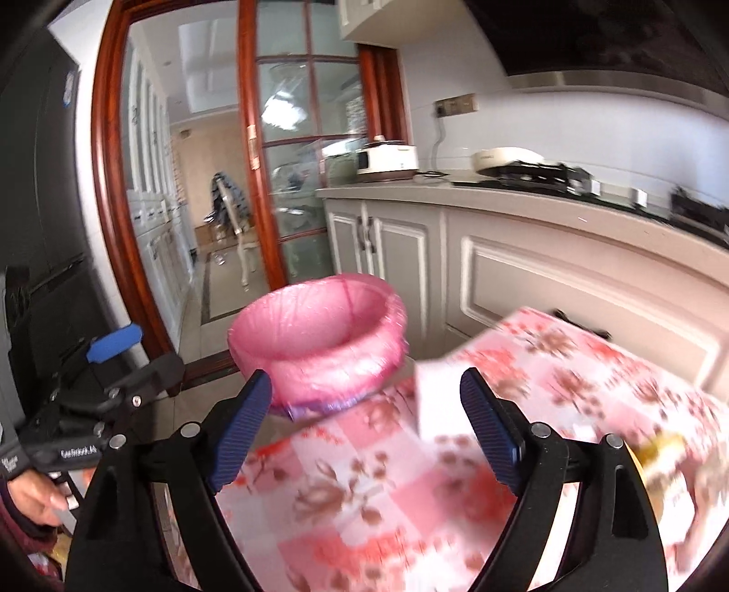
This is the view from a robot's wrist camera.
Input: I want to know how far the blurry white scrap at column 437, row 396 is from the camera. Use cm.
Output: 25.3 cm
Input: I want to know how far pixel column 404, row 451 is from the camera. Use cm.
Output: 25.3 cm
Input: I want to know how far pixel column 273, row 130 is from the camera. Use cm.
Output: 115.5 cm
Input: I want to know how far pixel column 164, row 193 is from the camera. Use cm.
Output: 210.1 cm
